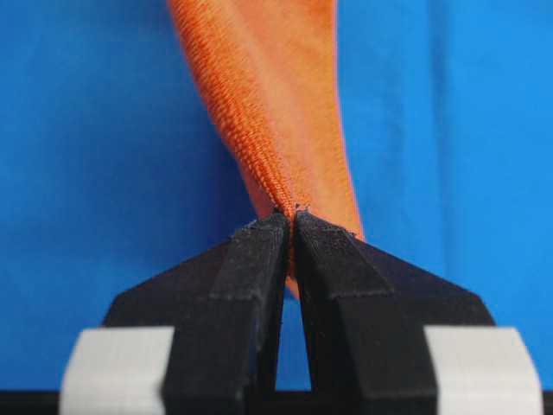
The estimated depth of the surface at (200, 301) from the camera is 9.2 centimetres.
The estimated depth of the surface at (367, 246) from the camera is 12.4 centimetres.
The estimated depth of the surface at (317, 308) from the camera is 12.2 centimetres.
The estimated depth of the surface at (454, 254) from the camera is 32.4 centimetres.
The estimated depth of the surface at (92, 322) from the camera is 30.6 centimetres.
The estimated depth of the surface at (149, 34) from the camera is 34.8 centimetres.
